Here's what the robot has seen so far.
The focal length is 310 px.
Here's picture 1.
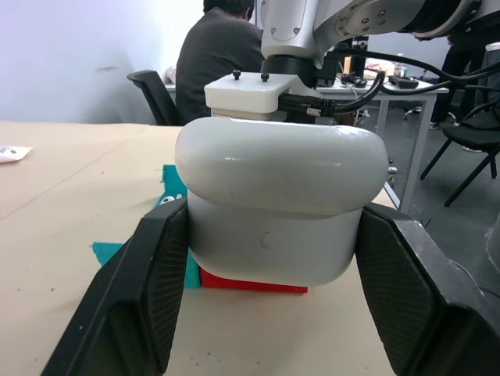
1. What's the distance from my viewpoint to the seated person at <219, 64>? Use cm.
101.3
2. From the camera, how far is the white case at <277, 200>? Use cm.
7.5
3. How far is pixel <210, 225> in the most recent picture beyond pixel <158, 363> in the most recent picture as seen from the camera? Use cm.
2.0
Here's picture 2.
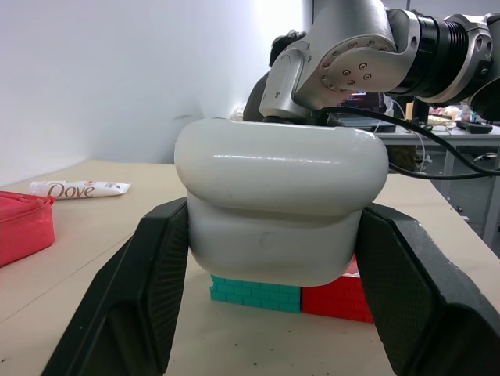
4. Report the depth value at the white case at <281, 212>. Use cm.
8.4
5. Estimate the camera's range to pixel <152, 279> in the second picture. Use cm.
6.3
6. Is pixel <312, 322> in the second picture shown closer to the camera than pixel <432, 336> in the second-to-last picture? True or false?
false
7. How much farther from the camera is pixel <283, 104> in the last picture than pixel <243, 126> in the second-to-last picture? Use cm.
16.6
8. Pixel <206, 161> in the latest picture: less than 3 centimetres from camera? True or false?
false
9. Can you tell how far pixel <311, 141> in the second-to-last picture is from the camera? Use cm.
7.3
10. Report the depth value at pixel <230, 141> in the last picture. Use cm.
7.8
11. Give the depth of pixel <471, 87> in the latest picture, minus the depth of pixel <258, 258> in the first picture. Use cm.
14.5
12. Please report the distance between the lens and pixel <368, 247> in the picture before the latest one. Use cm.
8.6
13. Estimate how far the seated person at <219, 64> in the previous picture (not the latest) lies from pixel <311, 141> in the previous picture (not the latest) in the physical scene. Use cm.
102.8
